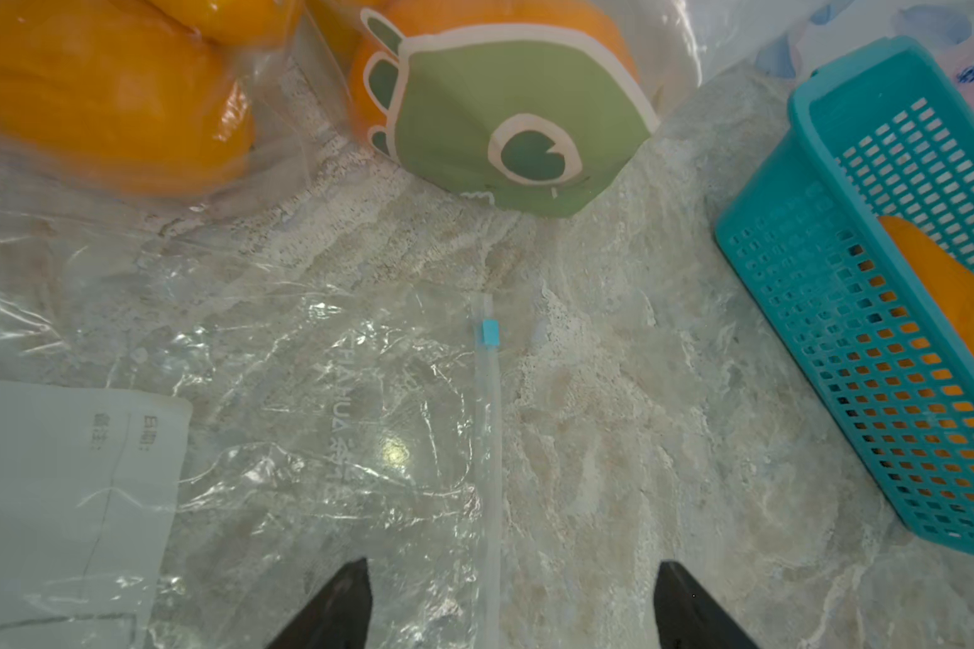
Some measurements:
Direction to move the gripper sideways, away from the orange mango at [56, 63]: right.
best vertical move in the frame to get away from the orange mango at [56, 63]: down
